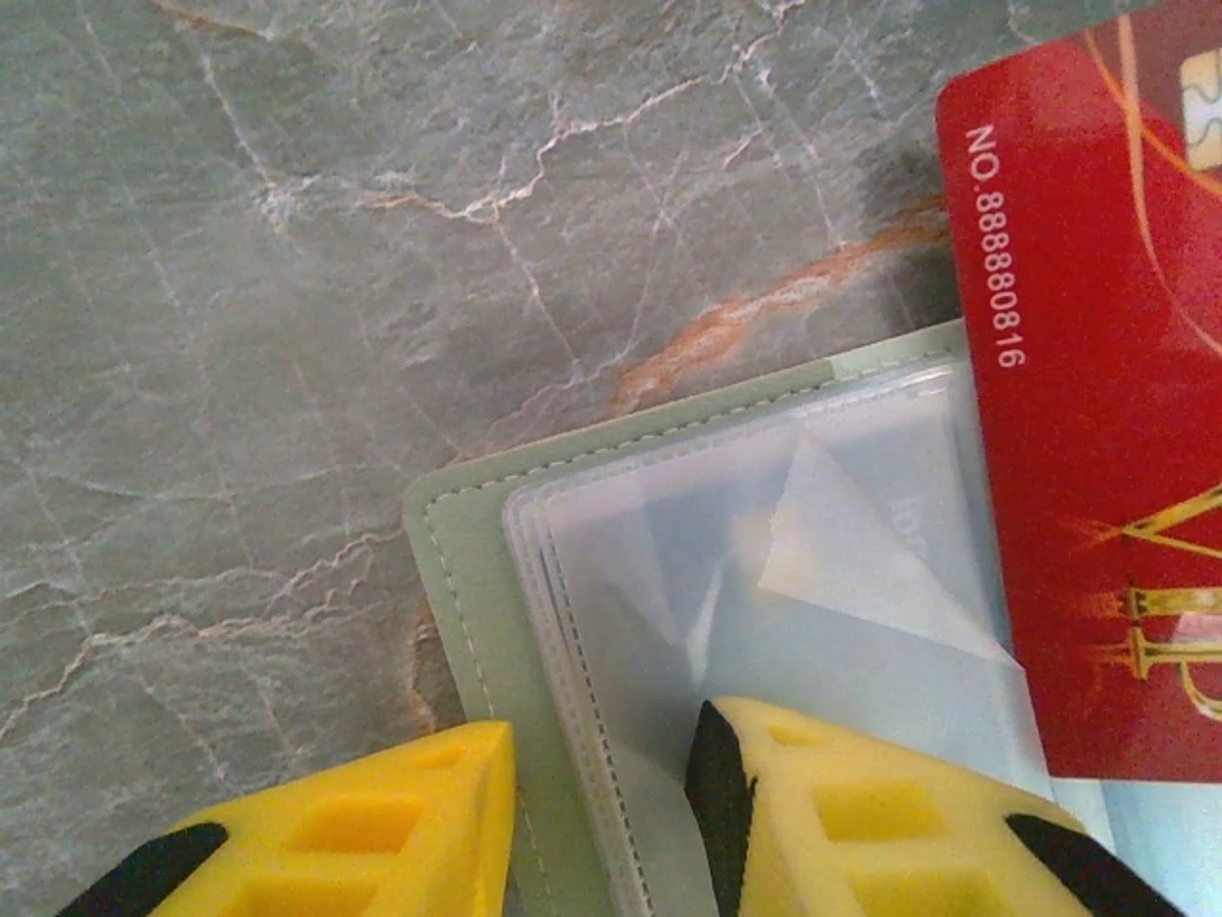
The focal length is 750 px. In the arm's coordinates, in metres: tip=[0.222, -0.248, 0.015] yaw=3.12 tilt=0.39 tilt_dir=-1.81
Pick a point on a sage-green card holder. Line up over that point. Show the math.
Sage-green card holder: pixel (451, 574)
Where the gripper would land: (608, 722)
Error right in the picture ≈ -0.019 m
Error up in the picture ≈ 0.020 m
Picture right, in the arm's axes = (cos(yaw), sin(yaw)) = (cos(3.12), sin(3.12)) = (-1.000, 0.022)
Picture up, in the arm's axes = (-sin(yaw), cos(yaw)) = (-0.022, -1.000)
Move = error right · picture right + error up · picture up = -0.019 · (-1.000, 0.022) + 0.020 · (-0.022, -1.000) = (0.019, -0.020) m
New position = tip + move = (0.222, -0.248) + (0.019, -0.020) = (0.241, -0.268) m
Distance to move = √(0.019² + (-0.020)²) = 0.028 m
Lined up already (within 0.02 m)? 0.028 ≥ 0.02, so no
